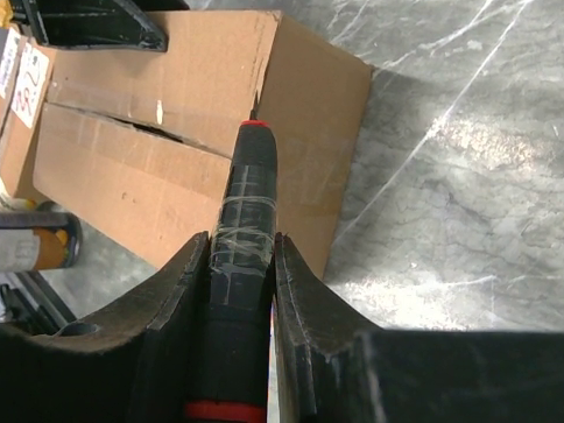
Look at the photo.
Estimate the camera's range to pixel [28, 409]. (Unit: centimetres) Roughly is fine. 4 cm
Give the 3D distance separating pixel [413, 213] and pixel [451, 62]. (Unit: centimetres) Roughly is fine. 10 cm
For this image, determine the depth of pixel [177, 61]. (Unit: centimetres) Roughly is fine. 29 cm
